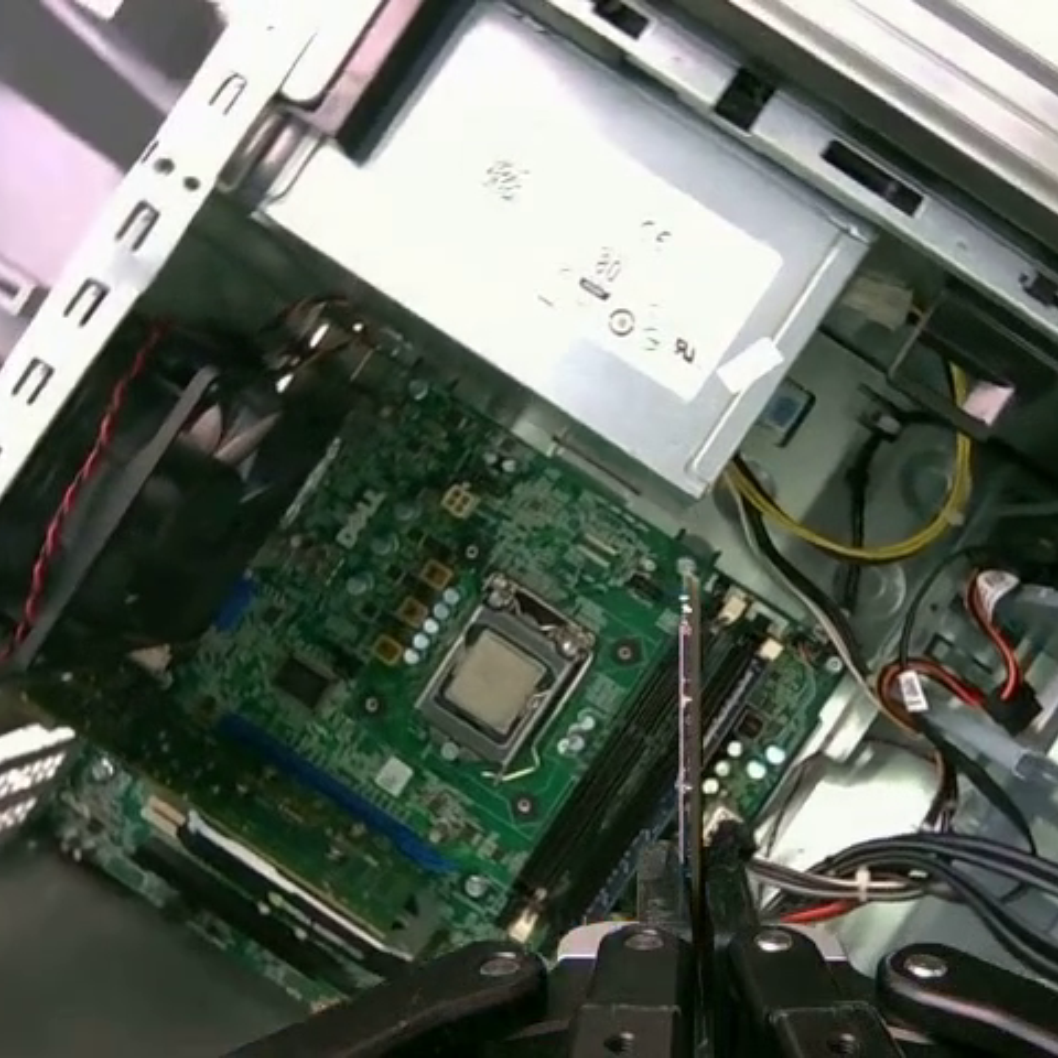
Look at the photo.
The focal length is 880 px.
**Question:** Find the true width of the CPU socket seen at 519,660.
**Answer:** About 4.9 cm.

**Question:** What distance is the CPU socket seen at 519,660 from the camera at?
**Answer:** It's about 35.2 cm away.

